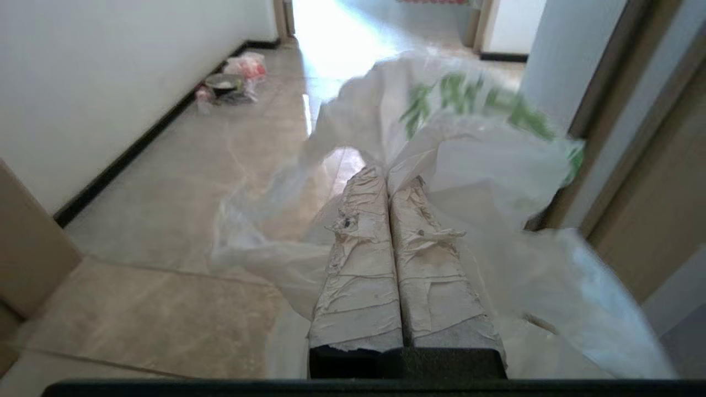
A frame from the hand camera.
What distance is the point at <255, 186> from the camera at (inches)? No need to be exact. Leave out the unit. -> 48
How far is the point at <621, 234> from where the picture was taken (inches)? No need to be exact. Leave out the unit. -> 12
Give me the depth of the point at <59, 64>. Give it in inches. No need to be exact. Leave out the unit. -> 40
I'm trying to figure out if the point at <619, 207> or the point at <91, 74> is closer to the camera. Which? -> point at <619, 207>
